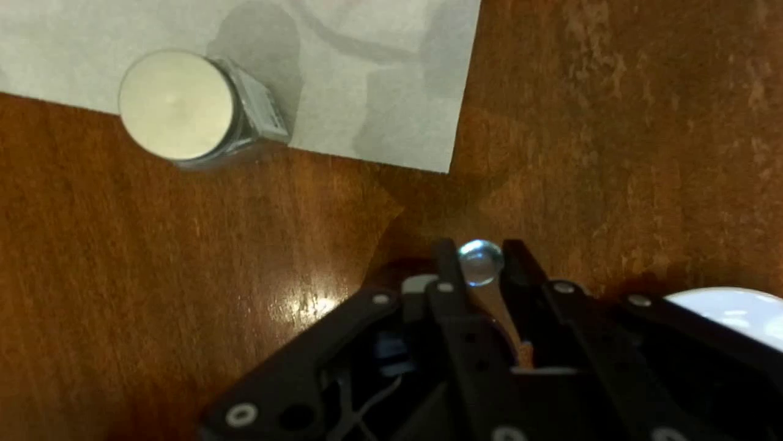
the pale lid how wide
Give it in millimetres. 42 millimetres.
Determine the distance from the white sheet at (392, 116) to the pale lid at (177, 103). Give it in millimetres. 140 millimetres.
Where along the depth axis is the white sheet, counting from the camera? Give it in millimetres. 284 millimetres.
